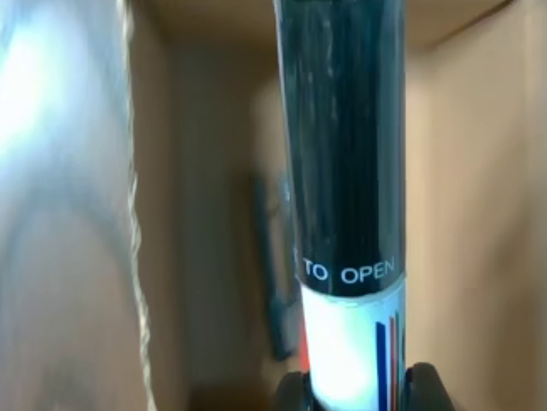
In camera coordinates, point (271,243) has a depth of 281 mm.
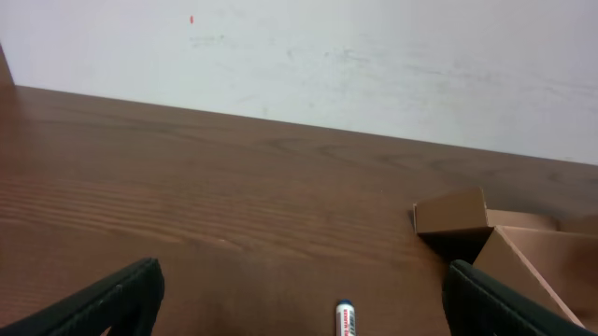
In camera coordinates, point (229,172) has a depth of 442 mm.
